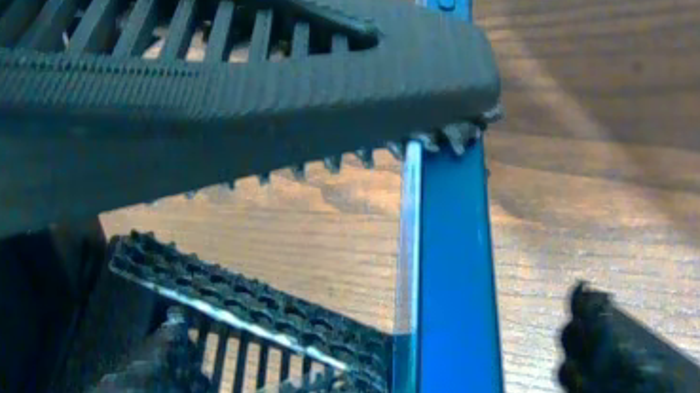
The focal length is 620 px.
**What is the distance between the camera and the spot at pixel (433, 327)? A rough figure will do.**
About 0.07 m

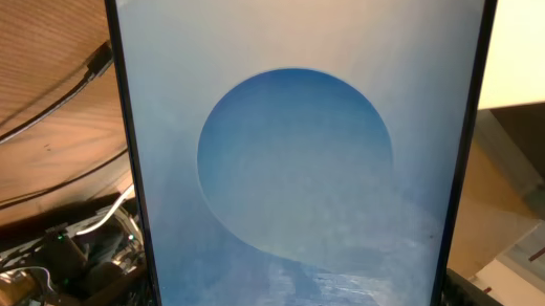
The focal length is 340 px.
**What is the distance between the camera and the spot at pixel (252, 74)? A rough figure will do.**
About 0.07 m

